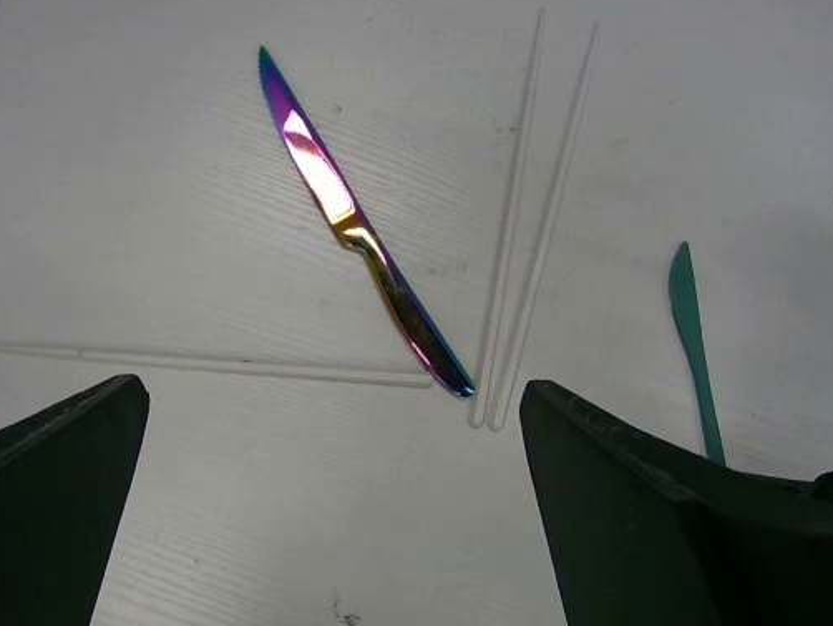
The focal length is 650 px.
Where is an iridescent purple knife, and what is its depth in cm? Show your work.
Location: (327, 186)
Endpoints: (260, 78), (457, 396)
Size in pixels = sqrt((457 - 260)**2 + (396 - 78)**2) = 374 px
True size ~ 19.8 cm
Depth = focal length * true size / size in pixels = 650 * 19.8 / 374 = 34.4 cm
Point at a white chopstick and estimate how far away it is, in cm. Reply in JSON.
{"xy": [498, 415], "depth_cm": 33.8}
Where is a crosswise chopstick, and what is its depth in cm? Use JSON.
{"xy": [176, 361], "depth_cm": 33.4}
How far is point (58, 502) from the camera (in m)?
0.107
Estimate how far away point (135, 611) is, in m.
0.324
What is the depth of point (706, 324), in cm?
34.7
